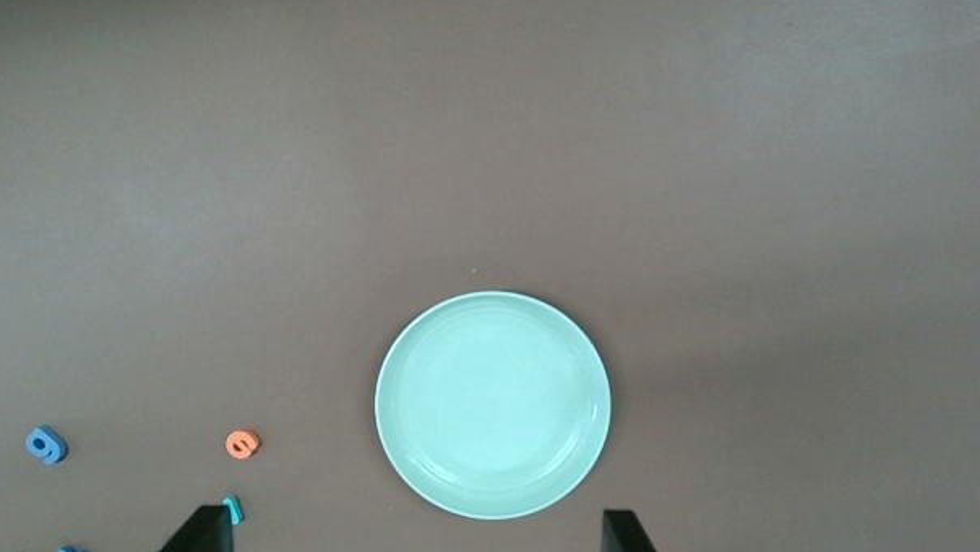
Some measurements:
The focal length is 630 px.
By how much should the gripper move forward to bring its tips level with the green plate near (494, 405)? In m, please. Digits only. 0.379
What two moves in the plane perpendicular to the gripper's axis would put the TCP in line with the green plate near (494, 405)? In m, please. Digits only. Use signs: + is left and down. (-0.040, 0.081)
